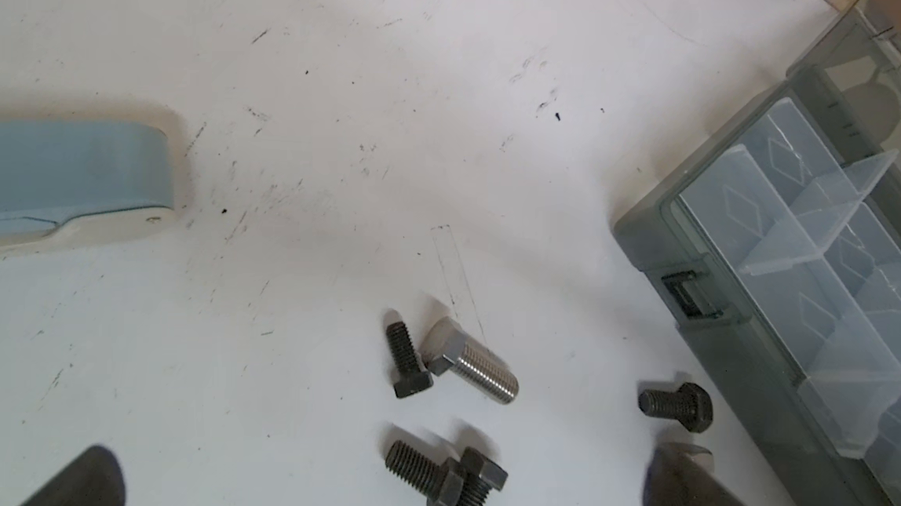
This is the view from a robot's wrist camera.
Prompt: Measured horizontally, which is nearer the right border of the photo: the short black bolt near x=683, y=406 or the black hex-head screw near x=484, y=475?
Response: The short black bolt

Prompt: Which edge of the short black bolt near x=683, y=406, right or left as the camera sees it, should a person grab to hold it at the end farthest from the gripper?
Response: Right

